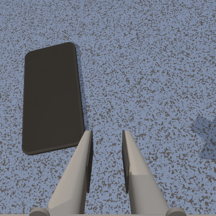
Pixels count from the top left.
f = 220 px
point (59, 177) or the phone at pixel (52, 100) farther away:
the phone at pixel (52, 100)
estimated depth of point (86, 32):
32 centimeters
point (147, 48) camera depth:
29 centimeters
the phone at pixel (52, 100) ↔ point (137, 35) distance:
14 centimeters
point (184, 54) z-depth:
27 centimeters
